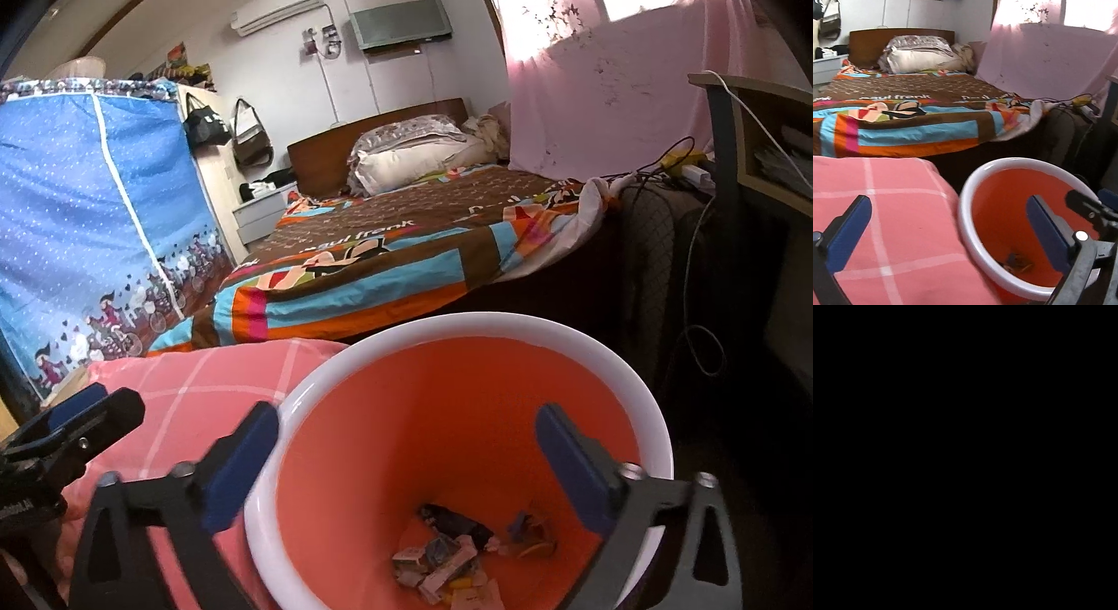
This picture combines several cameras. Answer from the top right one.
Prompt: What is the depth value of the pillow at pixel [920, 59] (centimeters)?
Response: 163.4 centimeters

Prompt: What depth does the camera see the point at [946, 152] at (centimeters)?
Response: 58.0 centimeters

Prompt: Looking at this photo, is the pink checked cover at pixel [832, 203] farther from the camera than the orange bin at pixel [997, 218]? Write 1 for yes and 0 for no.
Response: 0

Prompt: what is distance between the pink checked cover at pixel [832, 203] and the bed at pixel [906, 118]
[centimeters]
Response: 41.4 centimeters

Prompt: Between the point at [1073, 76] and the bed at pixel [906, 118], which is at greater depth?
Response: the point at [1073, 76]

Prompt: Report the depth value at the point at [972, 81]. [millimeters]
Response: 1449 millimeters

